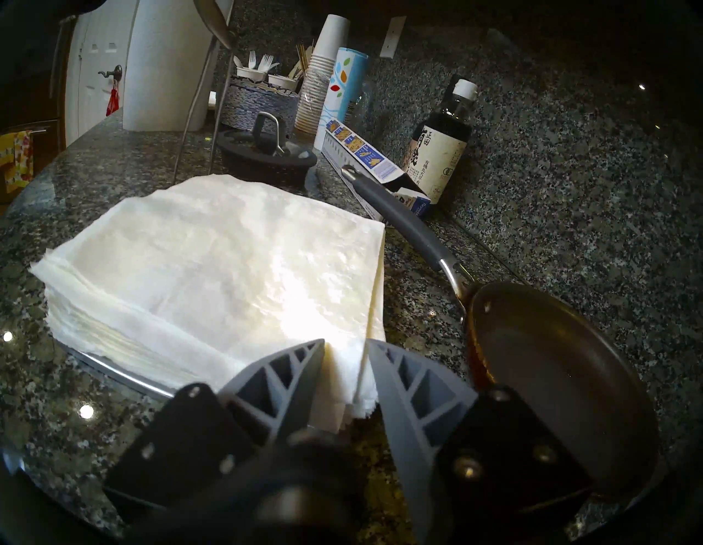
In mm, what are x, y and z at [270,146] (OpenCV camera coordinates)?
(-120, -193, 401)

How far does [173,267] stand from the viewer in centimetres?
13.0

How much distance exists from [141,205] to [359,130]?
729mm

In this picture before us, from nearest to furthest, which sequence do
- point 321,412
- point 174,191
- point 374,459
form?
point 321,412
point 374,459
point 174,191

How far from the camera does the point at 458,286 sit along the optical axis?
8.53 inches

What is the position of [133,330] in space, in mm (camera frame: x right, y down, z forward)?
(-91, 26, 102)

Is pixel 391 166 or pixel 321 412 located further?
pixel 391 166

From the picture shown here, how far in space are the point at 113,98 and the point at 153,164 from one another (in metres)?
1.08

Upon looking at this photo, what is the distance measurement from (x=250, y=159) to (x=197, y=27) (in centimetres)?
27.8

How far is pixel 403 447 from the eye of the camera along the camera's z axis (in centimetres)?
7.3

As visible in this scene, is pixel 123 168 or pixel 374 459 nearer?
pixel 374 459

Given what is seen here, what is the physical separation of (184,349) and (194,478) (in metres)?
0.07

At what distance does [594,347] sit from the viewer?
0.726 feet

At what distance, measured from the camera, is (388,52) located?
0.62m

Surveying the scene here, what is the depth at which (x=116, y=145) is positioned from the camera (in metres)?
0.33

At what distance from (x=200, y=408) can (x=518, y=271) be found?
418 millimetres

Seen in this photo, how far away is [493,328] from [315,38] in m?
1.16

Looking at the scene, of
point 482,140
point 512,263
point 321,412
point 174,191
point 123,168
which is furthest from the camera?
point 482,140

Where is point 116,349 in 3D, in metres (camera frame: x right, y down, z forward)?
(-0.107, 0.037, 0.108)

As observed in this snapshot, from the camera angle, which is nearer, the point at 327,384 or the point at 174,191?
the point at 327,384

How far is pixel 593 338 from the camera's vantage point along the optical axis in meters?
0.23

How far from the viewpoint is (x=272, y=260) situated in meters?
0.16

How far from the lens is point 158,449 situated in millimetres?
49
